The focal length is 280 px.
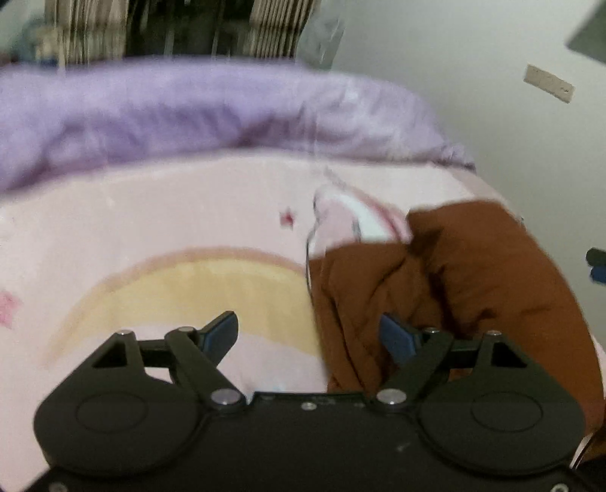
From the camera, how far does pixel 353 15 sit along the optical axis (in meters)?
1.702

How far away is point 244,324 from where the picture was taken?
22.2 cm

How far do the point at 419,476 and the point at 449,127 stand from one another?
1584mm

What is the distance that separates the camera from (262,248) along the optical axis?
295mm

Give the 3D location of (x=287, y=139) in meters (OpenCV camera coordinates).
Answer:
(-0.039, -0.188, 0.479)

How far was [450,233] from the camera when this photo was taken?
19.1cm

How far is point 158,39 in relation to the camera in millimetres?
2254

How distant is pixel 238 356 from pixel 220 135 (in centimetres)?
36.9

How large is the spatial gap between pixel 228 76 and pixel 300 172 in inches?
13.93

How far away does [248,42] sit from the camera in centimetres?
187.2

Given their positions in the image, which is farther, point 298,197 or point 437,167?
point 437,167

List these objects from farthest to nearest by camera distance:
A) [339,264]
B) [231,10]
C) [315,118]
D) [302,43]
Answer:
[231,10] > [302,43] > [315,118] > [339,264]

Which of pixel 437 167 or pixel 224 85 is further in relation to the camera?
pixel 437 167

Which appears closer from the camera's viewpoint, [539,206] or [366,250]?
[366,250]

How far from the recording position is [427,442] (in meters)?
0.043

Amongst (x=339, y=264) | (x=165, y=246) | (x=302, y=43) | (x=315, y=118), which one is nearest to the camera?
(x=339, y=264)

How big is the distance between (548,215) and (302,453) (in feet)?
4.364

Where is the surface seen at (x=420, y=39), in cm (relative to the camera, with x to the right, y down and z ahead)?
(66.0, -122.8, 125.9)

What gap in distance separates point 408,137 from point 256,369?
592 mm

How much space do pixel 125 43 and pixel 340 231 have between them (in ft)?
7.698

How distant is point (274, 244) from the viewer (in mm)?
304

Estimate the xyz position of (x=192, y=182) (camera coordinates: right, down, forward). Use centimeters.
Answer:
(-16.0, -8.7, 36.0)

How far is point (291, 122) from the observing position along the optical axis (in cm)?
46.9
